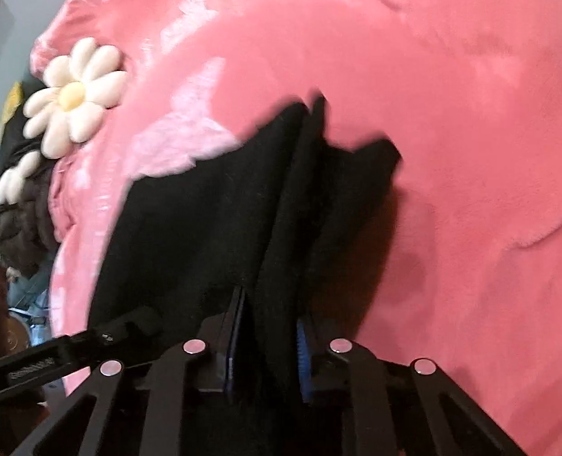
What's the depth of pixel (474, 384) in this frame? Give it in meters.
0.126m.
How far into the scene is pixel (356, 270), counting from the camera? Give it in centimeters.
18.3cm.
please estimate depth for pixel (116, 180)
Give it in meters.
0.411m.
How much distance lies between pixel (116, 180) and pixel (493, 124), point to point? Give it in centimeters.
51.4cm.
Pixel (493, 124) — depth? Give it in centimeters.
16.9cm.
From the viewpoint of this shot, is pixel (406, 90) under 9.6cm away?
Nope.
